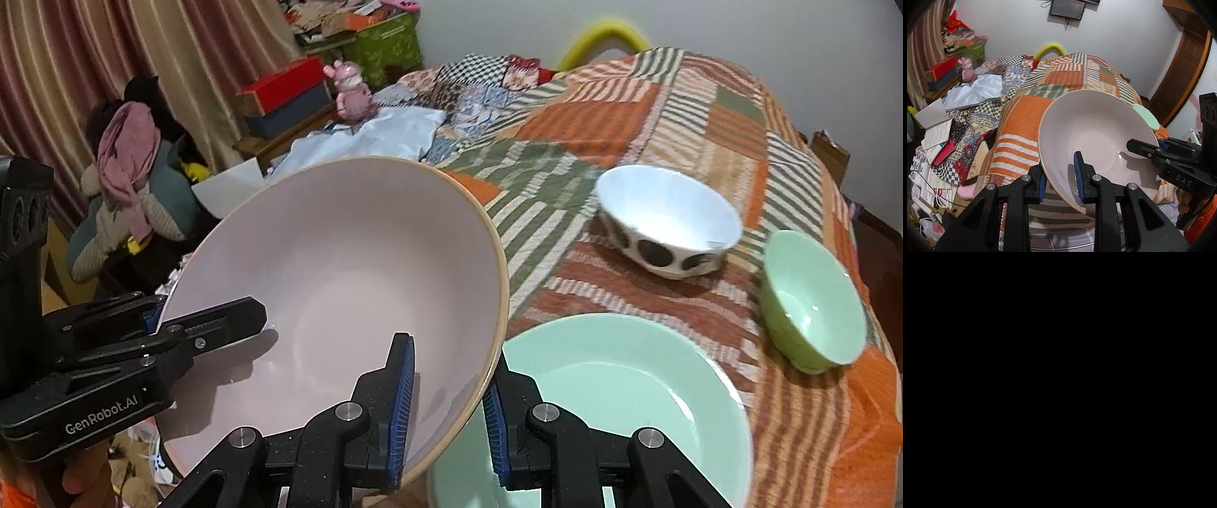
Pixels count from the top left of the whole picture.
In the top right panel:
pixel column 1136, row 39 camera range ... 119.3 cm
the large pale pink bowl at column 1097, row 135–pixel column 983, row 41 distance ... 181.7 cm
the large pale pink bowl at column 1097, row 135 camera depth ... 16.8 cm
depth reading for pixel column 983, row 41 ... 103.3 cm
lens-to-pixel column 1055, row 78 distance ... 51.4 cm
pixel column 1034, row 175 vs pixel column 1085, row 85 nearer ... Pixel column 1034, row 175
